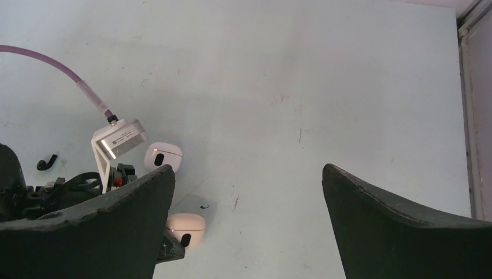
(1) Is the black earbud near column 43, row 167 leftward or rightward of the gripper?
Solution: left
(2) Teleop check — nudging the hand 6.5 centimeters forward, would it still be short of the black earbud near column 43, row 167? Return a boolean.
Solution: true
